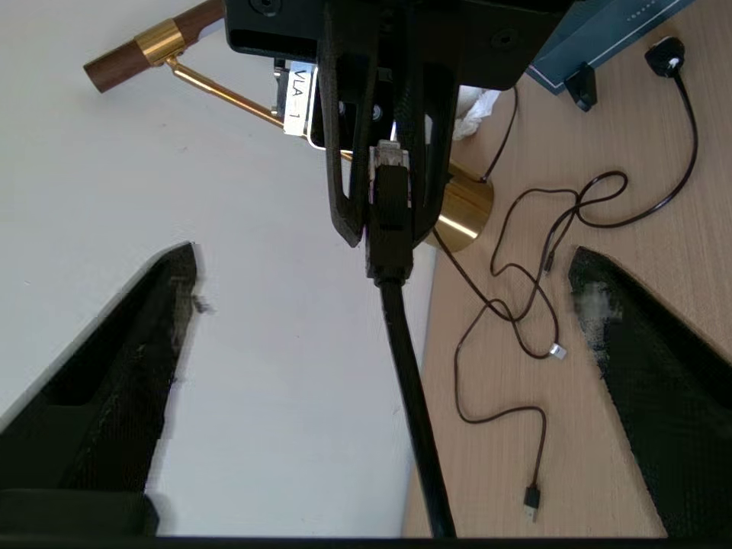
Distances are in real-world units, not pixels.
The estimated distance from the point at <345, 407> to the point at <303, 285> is 16.1 cm.
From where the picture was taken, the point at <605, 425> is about 44.1 cm away.
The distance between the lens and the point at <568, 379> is 49.2 cm.
